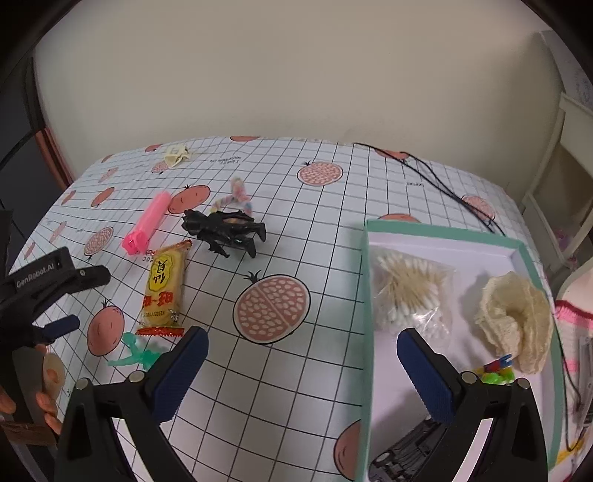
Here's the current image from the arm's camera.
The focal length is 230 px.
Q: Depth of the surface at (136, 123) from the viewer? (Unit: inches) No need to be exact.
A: 19 in
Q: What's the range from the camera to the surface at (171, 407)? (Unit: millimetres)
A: 63 mm
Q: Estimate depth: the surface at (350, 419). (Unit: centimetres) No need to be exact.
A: 14 cm
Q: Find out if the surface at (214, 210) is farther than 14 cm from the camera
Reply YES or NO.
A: YES
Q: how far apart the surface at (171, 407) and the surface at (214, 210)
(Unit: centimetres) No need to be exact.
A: 23 cm
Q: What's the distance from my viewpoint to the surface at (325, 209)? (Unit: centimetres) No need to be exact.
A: 27 cm
